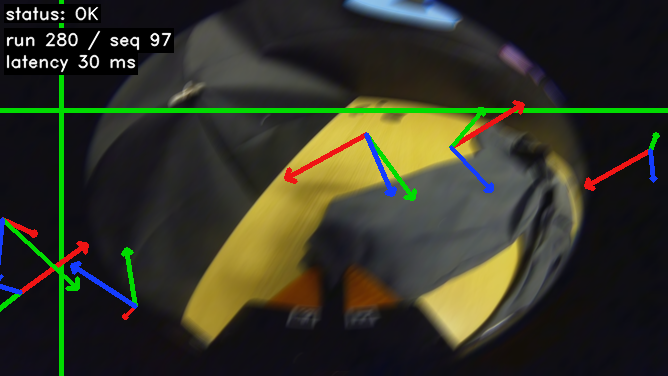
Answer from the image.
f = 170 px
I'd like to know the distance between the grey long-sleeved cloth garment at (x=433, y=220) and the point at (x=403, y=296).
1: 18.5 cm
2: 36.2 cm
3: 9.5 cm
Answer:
3
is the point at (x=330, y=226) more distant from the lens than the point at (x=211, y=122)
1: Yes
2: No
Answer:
2
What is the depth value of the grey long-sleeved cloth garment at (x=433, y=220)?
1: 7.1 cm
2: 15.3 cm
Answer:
2
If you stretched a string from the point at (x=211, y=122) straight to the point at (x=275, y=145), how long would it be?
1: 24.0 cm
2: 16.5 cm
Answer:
1
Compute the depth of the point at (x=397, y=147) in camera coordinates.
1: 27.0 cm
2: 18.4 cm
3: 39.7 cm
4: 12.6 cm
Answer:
1
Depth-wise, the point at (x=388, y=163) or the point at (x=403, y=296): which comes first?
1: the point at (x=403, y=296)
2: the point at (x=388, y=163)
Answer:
1
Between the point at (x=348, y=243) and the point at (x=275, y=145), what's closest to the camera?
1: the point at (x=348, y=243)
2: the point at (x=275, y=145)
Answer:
1
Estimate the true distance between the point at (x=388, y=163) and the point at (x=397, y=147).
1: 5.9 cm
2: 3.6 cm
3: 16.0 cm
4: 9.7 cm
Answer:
1
